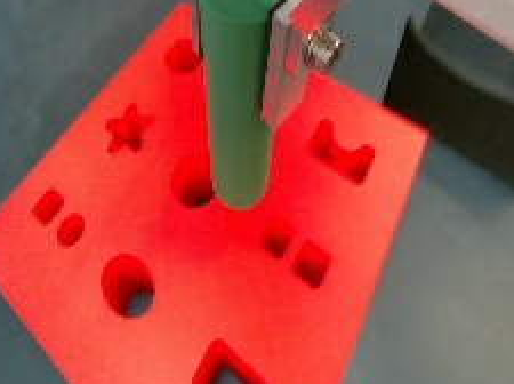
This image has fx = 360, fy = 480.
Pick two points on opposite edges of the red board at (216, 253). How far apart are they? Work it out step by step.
Physical span ≈ 23.0 cm
Edges: (40, 165), (359, 324)
Apparent span = √((359 - 40)² + (324 - 165)²) = 356 px
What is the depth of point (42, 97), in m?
0.321
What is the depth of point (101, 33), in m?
0.350
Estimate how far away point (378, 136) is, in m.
0.253
